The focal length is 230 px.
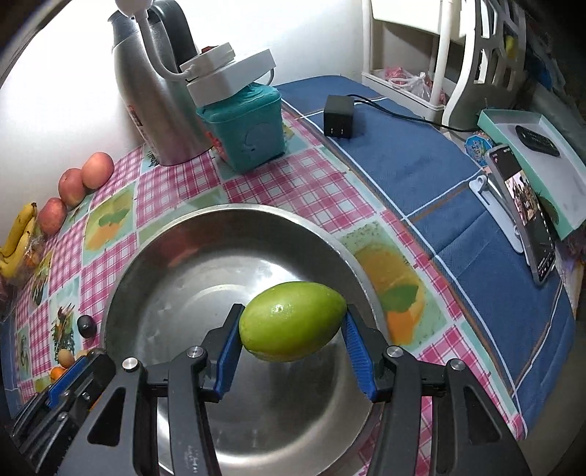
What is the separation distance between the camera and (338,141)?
262mm

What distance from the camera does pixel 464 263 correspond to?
0.168 meters

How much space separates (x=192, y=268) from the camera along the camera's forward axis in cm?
19.4

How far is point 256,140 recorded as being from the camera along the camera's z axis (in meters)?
0.217

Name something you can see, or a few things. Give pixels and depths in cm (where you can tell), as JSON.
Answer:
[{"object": "tray", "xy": [535, 147]}, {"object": "black adapter", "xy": [340, 116], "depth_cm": 23.7}, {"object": "stand", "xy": [501, 218]}, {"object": "green oval fruit", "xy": [292, 321], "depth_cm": 9.2}, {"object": "bowl", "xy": [176, 278], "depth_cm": 19.1}]

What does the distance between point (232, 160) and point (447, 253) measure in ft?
0.798

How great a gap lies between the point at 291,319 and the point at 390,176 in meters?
0.207

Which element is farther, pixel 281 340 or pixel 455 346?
pixel 455 346

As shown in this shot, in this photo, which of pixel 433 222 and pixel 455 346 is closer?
pixel 455 346

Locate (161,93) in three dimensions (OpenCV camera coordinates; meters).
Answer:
(-0.162, -0.196, 0.191)

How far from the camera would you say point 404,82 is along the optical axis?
0.330 m

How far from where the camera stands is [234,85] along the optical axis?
0.535 feet

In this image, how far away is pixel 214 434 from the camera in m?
0.126

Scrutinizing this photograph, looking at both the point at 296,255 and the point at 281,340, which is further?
the point at 296,255

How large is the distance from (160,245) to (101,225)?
182 millimetres

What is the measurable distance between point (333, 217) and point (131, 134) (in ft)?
1.413

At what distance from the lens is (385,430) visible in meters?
0.043

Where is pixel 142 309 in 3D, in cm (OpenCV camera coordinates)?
(-14.2, 5.5, 17.4)
